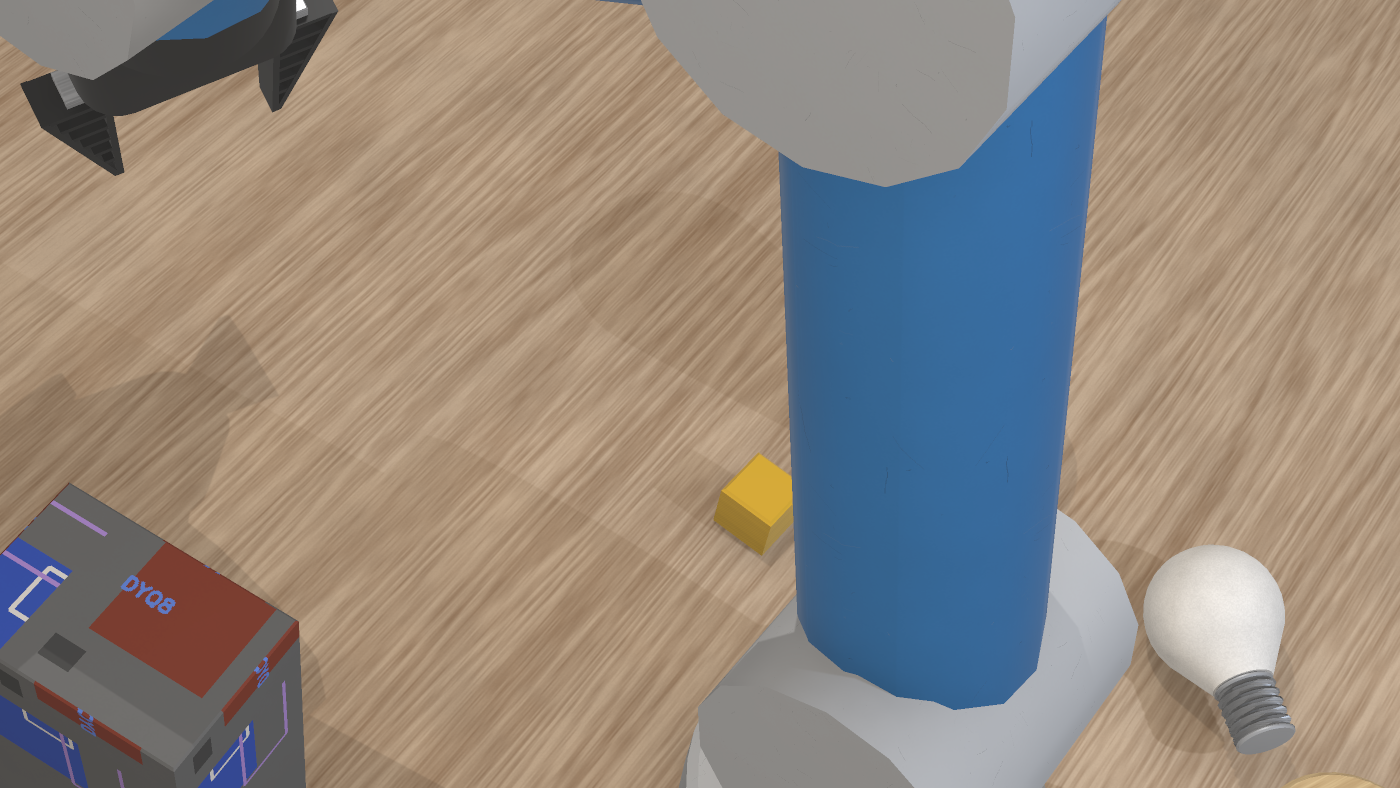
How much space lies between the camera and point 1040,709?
27.26 inches

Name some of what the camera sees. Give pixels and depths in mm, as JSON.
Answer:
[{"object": "cube", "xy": [757, 504], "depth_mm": 877}]

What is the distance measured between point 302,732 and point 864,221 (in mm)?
312

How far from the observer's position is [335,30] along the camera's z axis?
1038mm

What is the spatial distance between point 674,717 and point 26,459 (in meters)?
0.29

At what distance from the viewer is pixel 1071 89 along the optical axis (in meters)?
0.51

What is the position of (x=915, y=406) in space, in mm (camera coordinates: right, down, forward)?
(59, 3, 568)

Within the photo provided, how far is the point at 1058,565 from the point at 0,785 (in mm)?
380

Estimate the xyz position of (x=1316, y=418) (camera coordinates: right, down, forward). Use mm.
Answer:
(292, 12, 981)

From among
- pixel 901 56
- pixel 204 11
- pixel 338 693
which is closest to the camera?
pixel 901 56

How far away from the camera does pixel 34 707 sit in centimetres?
65.0

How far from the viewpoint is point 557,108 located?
1.03 m

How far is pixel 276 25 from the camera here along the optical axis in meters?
0.71

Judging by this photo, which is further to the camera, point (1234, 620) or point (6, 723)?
point (1234, 620)

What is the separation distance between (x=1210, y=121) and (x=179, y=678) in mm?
661

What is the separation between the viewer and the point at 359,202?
0.98 meters

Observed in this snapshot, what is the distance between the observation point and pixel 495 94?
1028 millimetres

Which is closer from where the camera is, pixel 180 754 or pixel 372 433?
pixel 180 754
